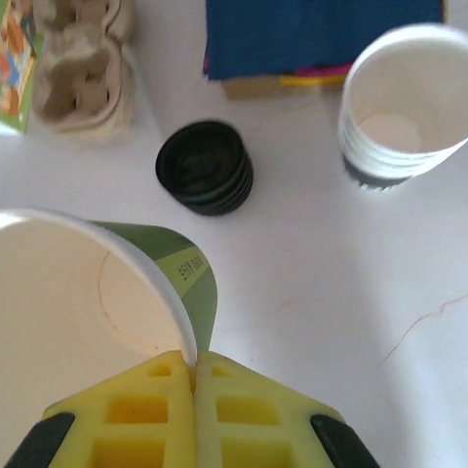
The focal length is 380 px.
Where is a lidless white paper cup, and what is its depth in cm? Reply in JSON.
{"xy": [437, 90], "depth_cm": 25.4}
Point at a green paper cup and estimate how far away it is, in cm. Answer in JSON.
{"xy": [23, 307], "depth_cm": 14.1}
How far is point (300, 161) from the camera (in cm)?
41.6
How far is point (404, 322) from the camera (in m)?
0.370
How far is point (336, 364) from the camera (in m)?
0.383
